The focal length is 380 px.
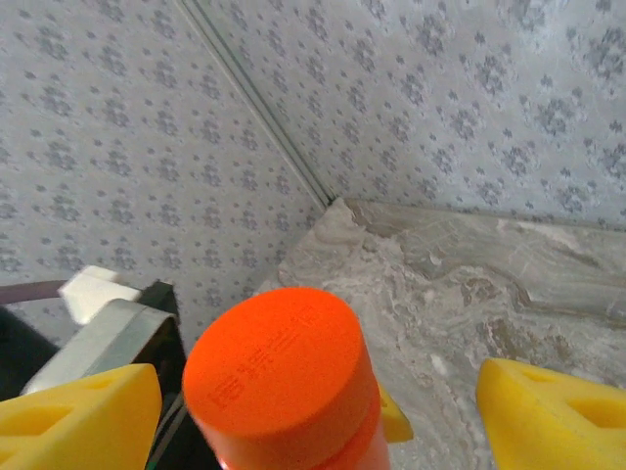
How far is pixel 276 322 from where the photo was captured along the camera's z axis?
108 millimetres

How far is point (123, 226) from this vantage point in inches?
27.57

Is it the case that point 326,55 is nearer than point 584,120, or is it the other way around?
point 584,120

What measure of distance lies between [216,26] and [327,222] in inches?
17.67

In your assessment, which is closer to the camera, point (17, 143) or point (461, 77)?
point (461, 77)

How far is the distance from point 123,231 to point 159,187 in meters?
0.105

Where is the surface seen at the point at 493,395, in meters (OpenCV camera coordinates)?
(0.041, 0.036, 0.086)

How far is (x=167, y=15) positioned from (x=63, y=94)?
9.27 inches

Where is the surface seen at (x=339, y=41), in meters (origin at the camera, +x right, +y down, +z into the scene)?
(0.038, -0.288, 0.565)

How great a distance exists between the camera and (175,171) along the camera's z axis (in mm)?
743

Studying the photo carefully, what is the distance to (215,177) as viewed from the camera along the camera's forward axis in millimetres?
792

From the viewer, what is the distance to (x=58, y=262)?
646 millimetres

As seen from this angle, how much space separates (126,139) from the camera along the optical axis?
2.240 ft

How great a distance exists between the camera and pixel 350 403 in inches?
3.59

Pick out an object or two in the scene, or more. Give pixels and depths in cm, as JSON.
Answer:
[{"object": "cap", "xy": [278, 368], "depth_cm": 9.5}]

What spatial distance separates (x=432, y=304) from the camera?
55.1 cm

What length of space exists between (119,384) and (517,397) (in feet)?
0.268

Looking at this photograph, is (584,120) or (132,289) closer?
(132,289)
